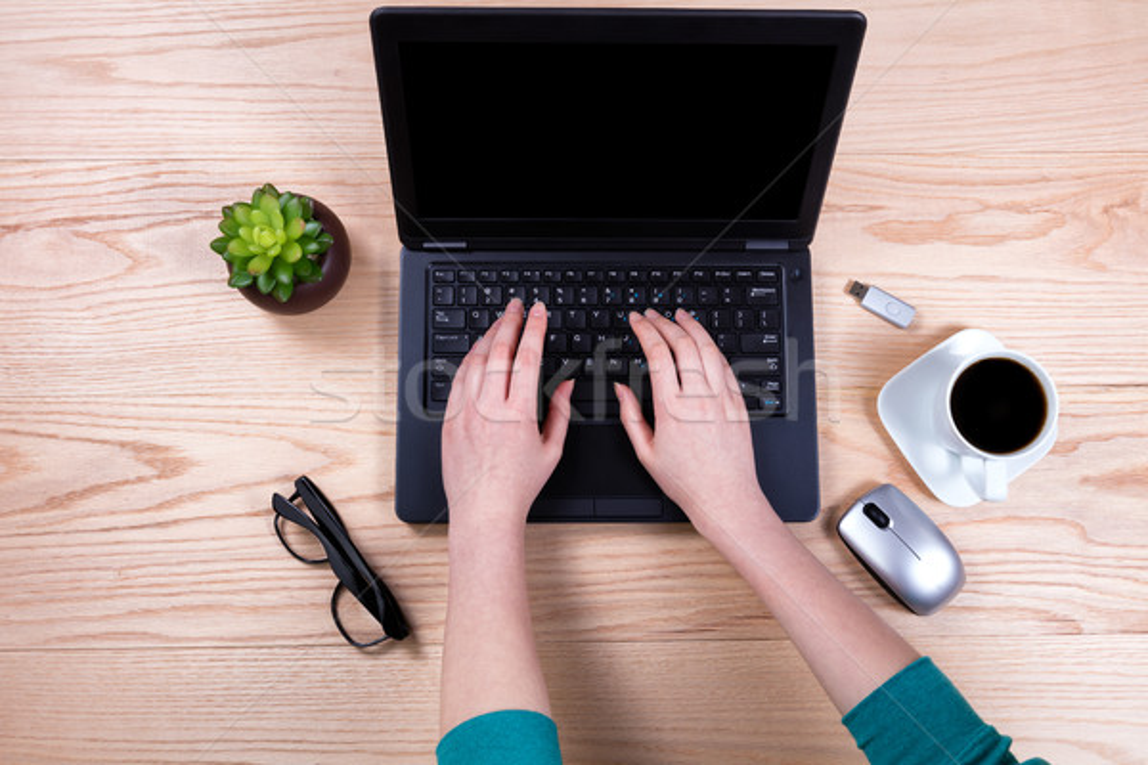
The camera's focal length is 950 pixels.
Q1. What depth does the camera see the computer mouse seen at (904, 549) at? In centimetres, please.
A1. It's roughly 68.2 cm from the lens.

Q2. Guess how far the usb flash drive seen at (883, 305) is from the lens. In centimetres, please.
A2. Close to 72.7 cm.

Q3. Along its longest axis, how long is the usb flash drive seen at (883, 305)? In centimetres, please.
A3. Looks like 5.4 cm.

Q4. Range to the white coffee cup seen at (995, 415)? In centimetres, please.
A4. About 66.8 cm from the camera.

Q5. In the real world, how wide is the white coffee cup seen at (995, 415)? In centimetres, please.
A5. roughly 8.4 cm

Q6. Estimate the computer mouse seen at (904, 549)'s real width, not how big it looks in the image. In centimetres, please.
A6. That'd be about 5.7 cm.

